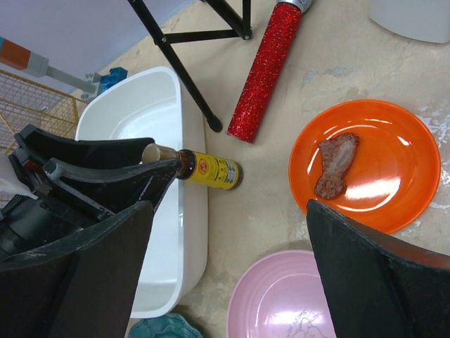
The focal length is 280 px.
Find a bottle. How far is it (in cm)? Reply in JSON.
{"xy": [213, 172], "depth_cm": 34.1}
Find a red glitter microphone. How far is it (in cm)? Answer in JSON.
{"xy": [278, 36], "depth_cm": 35.5}
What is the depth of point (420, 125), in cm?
26.9
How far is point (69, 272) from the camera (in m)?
0.074
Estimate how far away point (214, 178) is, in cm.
34.7
